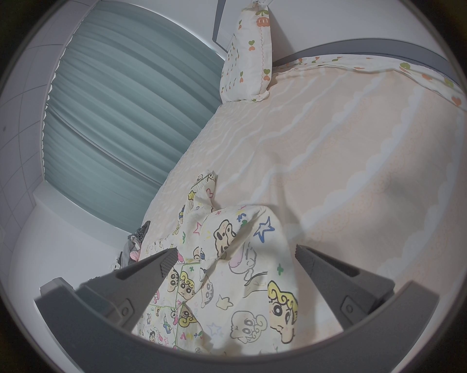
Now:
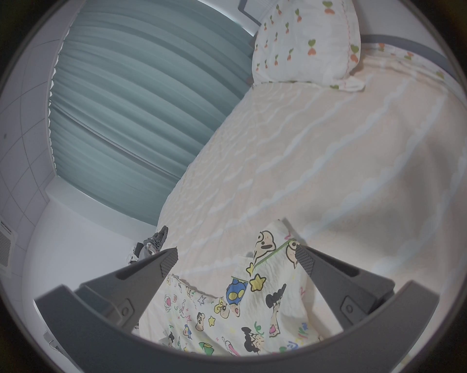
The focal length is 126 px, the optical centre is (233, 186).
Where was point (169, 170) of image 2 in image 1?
[153, 177]
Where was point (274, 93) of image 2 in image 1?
[228, 109]
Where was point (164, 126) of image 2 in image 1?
[150, 137]
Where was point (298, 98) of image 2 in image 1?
[236, 111]
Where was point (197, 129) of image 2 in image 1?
[179, 140]
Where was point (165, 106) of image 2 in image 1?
[152, 120]
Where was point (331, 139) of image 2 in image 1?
[238, 128]
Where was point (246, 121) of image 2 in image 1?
[210, 130]
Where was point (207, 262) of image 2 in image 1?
[174, 215]
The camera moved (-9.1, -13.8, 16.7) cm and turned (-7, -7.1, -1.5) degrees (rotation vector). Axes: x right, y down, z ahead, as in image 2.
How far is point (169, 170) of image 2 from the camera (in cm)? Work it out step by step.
In image 1: (153, 177)
Lens distortion: too large to triangulate
Estimated depth ≈ 146.6 cm
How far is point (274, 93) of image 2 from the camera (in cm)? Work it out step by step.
In image 1: (228, 109)
Lens distortion: too large to triangulate
Estimated depth ≈ 37.9 cm
